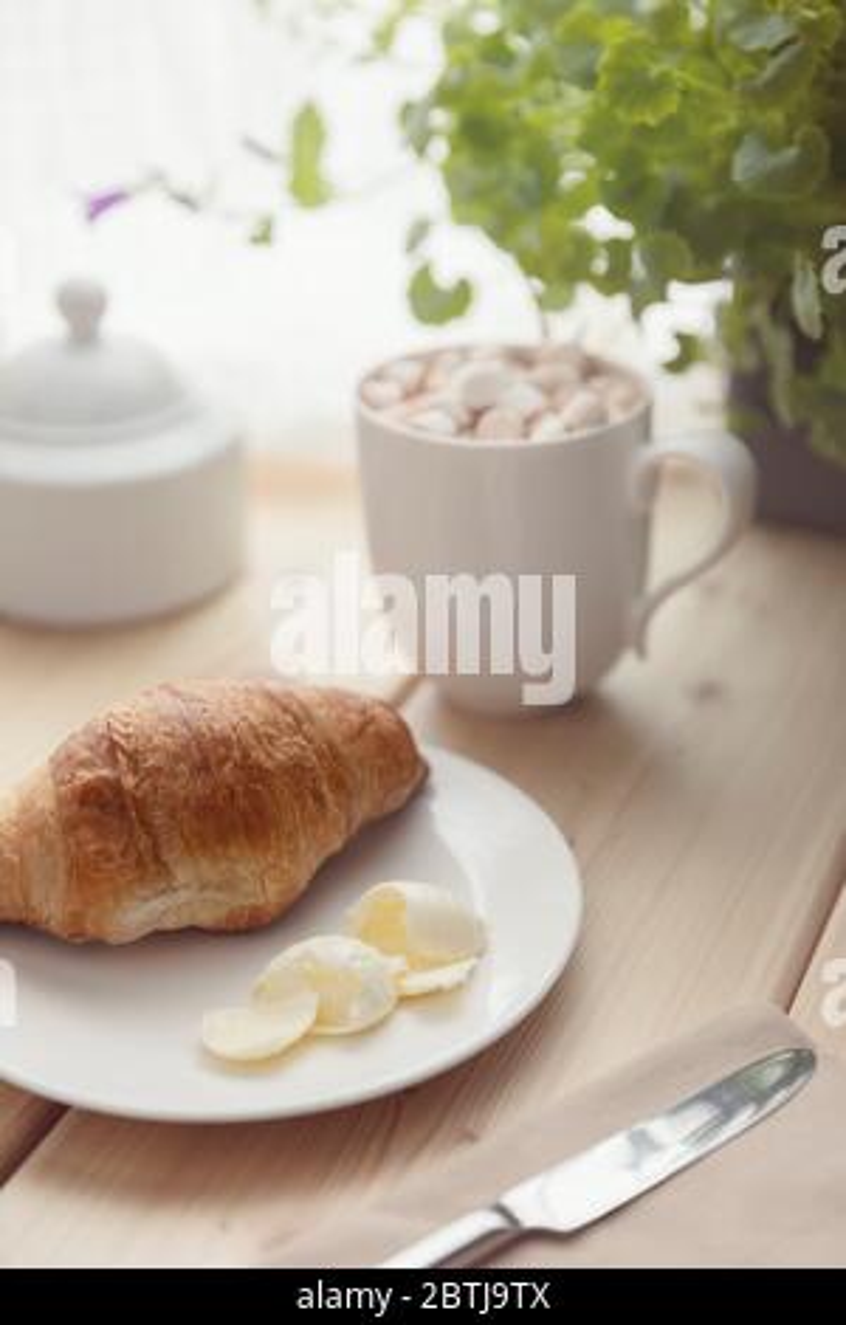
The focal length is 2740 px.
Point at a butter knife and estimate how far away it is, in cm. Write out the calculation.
Pixel: (618, 1162)
Endpoints: (387, 1264), (816, 1061)
Size in the image = sqrt((816 - 387)^2 + (1264 - 1061)^2) = 475 px
Physical size: about 11.9 cm
Distance from the camera = focal length * physical size / size in the image = 2740 * 11.9 / 475 = 68.6 cm
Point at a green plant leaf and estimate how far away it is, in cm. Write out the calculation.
Pixel: (308, 159)
Endpoints: (305, 102), (308, 207)
Size in the image = sqrt((308 - 305)^2 + (207 - 102)^2) = 105 px
Physical size: about 3.4 cm
Distance from the camera = focal length * physical size / size in the image = 2740 * 3.4 / 105 = 88.7 cm
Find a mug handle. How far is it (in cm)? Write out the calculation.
Pixel: (731, 494)
Endpoints: (641, 655), (726, 432)
Size in the image = sqrt((726 - 641)^2 + (655 - 432)^2) = 239 px
Physical size: about 7.5 cm
Distance from the camera = focal length * physical size / size in the image = 2740 * 7.5 / 239 = 86.0 cm
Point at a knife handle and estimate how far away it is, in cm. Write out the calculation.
Pixel: (458, 1241)
Endpoints: (379, 1267), (514, 1222)
Size in the image = sqrt((514 - 379)^2 + (1267 - 1222)^2) = 142 px
Physical size: about 3.5 cm
Distance from the camera = focal length * physical size / size in the image = 2740 * 3.5 / 142 = 67.5 cm
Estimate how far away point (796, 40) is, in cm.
78.0
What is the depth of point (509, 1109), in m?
0.720
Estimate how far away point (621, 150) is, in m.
0.830
